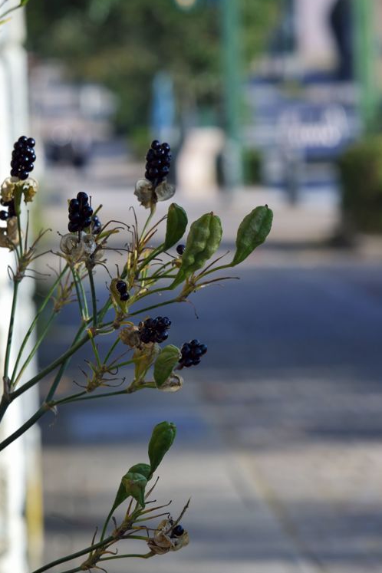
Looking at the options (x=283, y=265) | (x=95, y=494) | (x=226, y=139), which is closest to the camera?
(x=95, y=494)

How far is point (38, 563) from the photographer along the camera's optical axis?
4.94 m

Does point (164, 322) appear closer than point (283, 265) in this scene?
Yes

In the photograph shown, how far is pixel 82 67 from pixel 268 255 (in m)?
23.4

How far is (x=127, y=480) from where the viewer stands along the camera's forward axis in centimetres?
118

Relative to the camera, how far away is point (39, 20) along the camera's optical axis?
23.6 meters

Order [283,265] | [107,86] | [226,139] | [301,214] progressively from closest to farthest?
[283,265] < [301,214] < [226,139] < [107,86]

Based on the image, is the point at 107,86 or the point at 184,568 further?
the point at 107,86

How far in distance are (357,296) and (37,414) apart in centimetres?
1180

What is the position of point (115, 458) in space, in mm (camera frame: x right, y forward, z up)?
(-420, 6716, -955)

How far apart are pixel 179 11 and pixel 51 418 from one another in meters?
20.6

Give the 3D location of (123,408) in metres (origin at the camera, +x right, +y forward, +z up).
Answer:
(-0.45, 8.02, -0.81)

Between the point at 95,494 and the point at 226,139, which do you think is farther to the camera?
the point at 226,139

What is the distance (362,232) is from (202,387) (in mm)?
8372

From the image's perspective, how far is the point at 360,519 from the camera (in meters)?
5.80

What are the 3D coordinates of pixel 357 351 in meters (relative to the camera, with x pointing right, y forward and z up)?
(1.38, 9.99, -0.54)

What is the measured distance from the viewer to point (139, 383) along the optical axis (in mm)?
1234

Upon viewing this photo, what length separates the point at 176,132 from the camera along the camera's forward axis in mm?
40892

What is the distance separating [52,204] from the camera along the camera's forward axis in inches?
992

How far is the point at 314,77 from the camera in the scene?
3479cm

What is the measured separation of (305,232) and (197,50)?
1327 centimetres

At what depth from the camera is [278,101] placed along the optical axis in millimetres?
25519

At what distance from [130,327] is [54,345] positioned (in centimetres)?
874
